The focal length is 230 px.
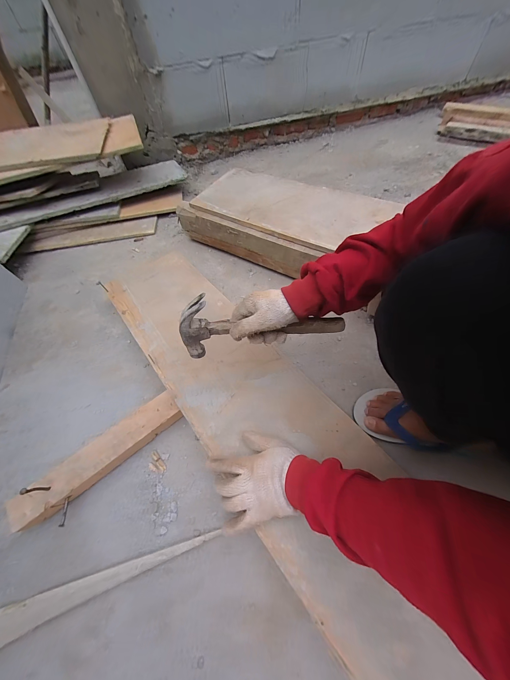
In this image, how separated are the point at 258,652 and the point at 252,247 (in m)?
0.770

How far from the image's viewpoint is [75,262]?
30.44 inches

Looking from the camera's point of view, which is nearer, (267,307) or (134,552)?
(267,307)

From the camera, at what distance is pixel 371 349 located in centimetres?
54.1

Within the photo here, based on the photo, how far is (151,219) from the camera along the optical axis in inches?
34.33

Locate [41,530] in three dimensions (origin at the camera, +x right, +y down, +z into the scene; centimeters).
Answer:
(-37.2, 33.2, 40.5)

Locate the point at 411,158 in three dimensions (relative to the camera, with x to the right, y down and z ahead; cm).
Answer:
(64.3, -74.5, 95.4)

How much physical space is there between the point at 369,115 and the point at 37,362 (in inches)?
65.33

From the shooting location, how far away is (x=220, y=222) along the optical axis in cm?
65.9

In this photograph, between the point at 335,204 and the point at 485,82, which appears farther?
the point at 485,82

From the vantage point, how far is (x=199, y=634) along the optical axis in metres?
0.331

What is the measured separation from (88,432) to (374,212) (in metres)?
0.836

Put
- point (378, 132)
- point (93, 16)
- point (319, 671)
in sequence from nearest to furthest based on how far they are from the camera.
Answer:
point (319, 671)
point (93, 16)
point (378, 132)

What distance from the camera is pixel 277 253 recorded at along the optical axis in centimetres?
62.7

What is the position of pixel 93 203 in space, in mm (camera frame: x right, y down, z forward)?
(-585, -496, 840)

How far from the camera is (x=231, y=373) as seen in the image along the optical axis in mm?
485

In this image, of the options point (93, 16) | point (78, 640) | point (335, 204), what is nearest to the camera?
point (78, 640)

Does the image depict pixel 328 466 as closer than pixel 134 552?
Yes

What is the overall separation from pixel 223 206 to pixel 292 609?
85.1cm

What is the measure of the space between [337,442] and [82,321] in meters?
0.717

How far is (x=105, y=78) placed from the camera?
2.789 ft

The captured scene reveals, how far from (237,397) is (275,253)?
1.308 feet

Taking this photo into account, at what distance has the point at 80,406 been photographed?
0.527 metres
